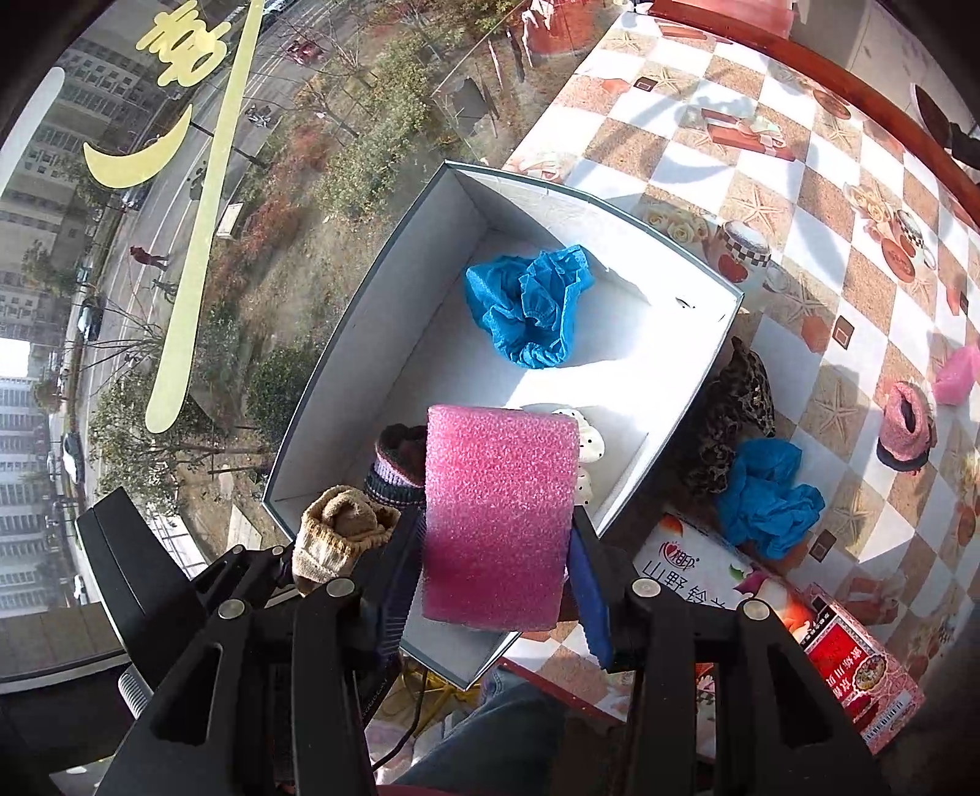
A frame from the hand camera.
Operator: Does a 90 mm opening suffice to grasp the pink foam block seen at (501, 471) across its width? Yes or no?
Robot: Yes
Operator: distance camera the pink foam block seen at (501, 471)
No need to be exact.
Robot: 4 in
